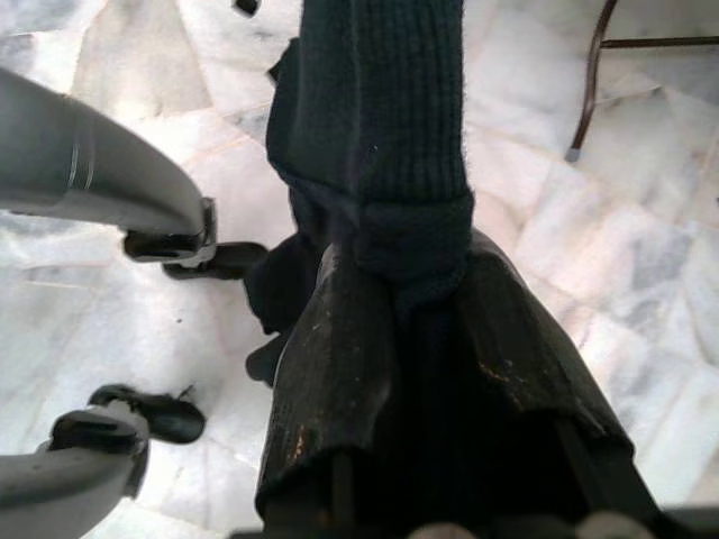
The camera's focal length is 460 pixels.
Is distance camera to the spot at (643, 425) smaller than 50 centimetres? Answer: no
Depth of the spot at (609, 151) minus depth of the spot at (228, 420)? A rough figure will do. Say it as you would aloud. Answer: twenty-one centimetres
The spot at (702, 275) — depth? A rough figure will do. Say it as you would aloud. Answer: ninety centimetres
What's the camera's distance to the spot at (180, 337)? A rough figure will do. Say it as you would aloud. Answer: seventy-four centimetres
